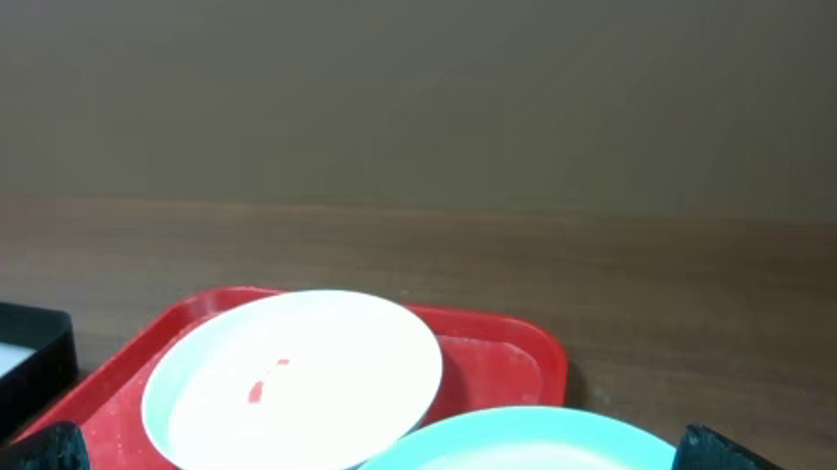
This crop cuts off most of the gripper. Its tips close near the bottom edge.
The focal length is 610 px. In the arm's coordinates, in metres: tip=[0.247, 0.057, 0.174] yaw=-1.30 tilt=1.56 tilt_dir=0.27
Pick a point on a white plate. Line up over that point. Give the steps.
White plate: pixel (294, 386)
Where the gripper would land: below the picture
Error right in the picture ≈ -0.072 m
Error up in the picture ≈ 0.241 m
Picture right, in the arm's axes = (cos(yaw), sin(yaw)) = (cos(-1.30), sin(-1.30)) = (0.267, -0.964)
Picture up, in the arm's axes = (-sin(yaw), cos(yaw)) = (0.964, 0.267)
Move = error right · picture right + error up · picture up = -0.072 · (0.267, -0.964) + 0.241 · (0.964, 0.267) = (0.213, 0.134) m
New position = tip + move = (0.247, 0.057) + (0.213, 0.134) = (0.460, 0.191) m
Distance to move = √(0.213² + 0.134²) = 0.252 m
Lined up already (within 0.02 m)? 0.252 ≥ 0.02, so no
